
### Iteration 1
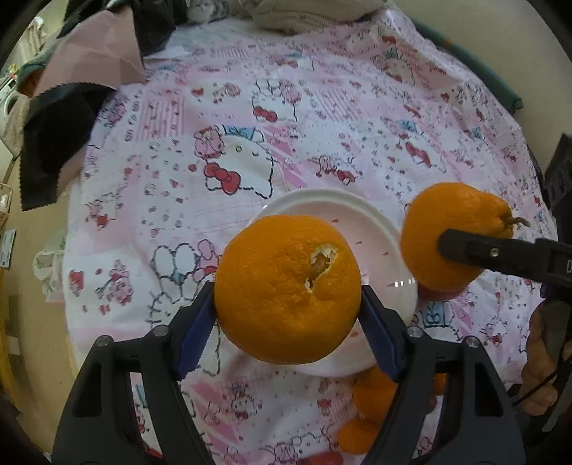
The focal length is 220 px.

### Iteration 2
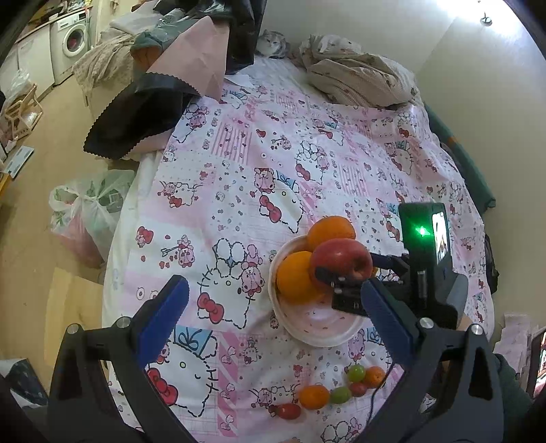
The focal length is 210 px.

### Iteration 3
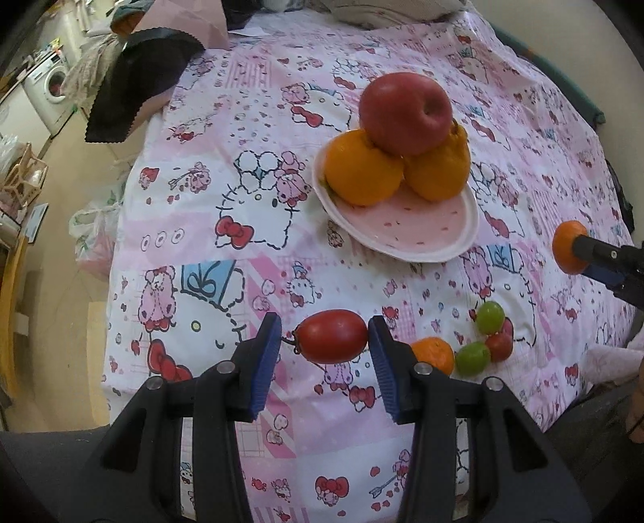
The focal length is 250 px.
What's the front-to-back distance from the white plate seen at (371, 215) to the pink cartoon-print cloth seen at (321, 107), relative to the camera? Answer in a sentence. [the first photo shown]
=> How much farther the pink cartoon-print cloth seen at (321, 107) is than the white plate seen at (371, 215) from the camera: 10.7cm.
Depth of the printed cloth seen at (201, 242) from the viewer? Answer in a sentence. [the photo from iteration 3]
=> The distance from the camera to the printed cloth seen at (201, 242) is 21.4cm.
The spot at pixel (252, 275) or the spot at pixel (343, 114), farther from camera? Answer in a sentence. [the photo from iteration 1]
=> As for the spot at pixel (252, 275) and the spot at pixel (343, 114), the farther away is the spot at pixel (343, 114).
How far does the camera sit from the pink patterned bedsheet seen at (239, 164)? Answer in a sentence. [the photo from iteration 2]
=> The range from the camera to the pink patterned bedsheet seen at (239, 164) is 42.1cm.
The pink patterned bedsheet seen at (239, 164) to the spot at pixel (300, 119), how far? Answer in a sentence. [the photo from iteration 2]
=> The straight-line distance between the pink patterned bedsheet seen at (239, 164) and the spot at pixel (300, 119) is 31.4cm.
